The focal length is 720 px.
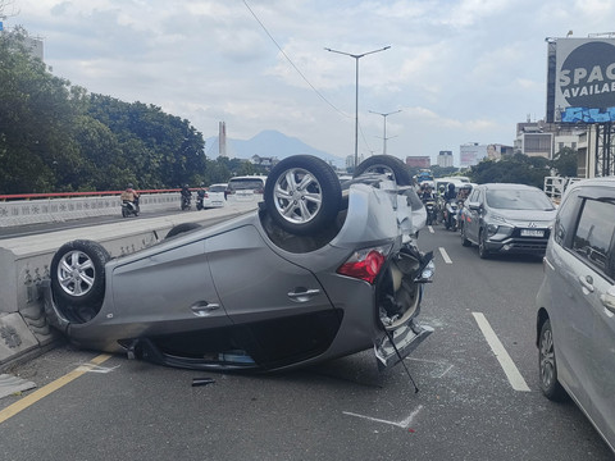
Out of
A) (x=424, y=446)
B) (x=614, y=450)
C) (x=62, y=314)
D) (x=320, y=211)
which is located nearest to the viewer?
(x=614, y=450)

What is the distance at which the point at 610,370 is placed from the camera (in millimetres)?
3757

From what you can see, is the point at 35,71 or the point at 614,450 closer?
the point at 614,450

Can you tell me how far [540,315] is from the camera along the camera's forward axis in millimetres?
5779

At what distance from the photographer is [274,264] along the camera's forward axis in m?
5.53

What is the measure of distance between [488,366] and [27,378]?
12.9 feet

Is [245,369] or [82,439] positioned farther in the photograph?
[245,369]

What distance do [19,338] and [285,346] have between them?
2.44 meters

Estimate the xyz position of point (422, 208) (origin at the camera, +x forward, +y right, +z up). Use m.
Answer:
(8.08, 1.30, 0.25)

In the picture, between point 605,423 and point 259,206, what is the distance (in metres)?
3.10

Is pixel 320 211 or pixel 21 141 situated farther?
pixel 21 141

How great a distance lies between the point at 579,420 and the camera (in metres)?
4.93

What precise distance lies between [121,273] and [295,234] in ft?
5.40

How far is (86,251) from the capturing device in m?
6.46

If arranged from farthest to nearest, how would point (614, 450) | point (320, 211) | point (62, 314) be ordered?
point (62, 314) → point (320, 211) → point (614, 450)

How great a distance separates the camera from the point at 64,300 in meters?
6.57

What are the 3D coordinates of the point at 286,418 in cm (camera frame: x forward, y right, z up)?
(497, -15, -130)

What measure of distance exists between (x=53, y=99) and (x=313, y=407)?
94.1 ft

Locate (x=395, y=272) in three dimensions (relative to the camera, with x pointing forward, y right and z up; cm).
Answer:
(610, 75, -35)

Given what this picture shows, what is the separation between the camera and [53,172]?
39.4 meters

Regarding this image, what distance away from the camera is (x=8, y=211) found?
82.1ft

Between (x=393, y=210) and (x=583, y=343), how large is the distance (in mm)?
2122

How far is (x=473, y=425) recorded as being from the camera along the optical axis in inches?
191
